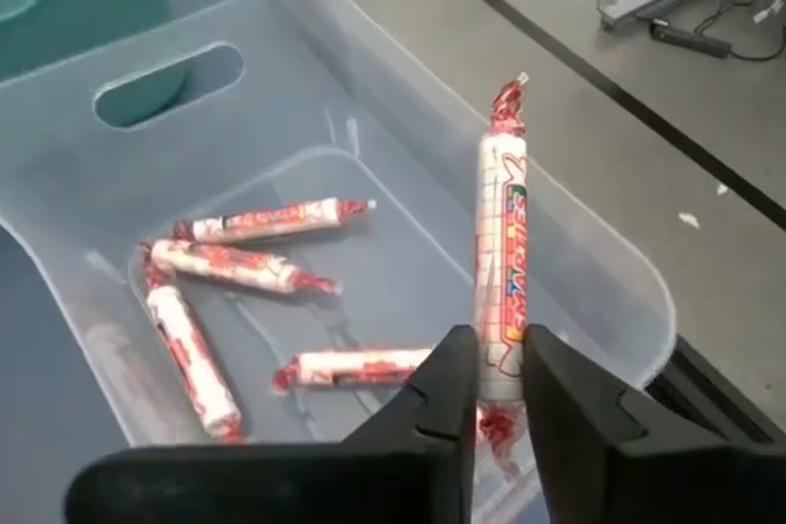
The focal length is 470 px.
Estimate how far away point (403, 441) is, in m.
0.058
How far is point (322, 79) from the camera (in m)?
0.213
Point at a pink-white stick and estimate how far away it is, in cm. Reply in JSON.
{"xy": [499, 248], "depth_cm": 10.7}
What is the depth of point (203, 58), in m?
0.263
